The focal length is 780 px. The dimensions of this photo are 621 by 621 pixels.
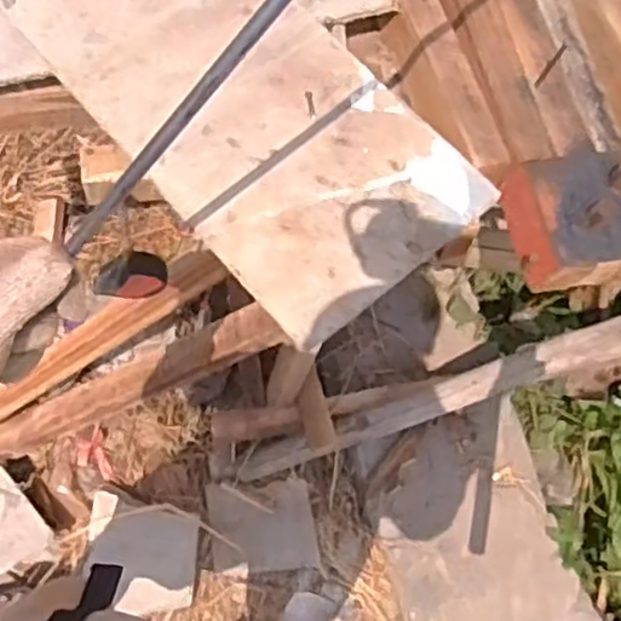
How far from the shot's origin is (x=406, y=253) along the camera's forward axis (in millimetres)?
591

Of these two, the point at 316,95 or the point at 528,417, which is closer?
the point at 316,95

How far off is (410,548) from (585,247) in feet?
3.344

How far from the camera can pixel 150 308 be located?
1.109 metres

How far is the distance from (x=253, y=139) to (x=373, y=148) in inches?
3.72

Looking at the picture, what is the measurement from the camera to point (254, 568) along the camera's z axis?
148.5cm

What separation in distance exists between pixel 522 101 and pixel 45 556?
1138 millimetres

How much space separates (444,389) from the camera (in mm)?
1437

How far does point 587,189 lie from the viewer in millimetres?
629

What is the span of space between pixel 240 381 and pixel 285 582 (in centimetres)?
39.2

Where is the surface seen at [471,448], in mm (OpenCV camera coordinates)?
(301, 265, 1577)

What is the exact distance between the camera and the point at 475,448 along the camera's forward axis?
1578 millimetres

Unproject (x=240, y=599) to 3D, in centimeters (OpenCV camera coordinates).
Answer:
(-13.7, 53.6, 146.3)

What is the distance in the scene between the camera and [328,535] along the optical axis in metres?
1.518

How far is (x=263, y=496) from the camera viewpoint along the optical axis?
1529mm

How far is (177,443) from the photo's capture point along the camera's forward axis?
60.43 inches

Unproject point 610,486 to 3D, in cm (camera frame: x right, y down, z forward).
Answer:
(67.5, 40.0, 192.2)

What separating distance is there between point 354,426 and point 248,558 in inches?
12.83

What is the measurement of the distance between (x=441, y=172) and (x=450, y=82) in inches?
3.13
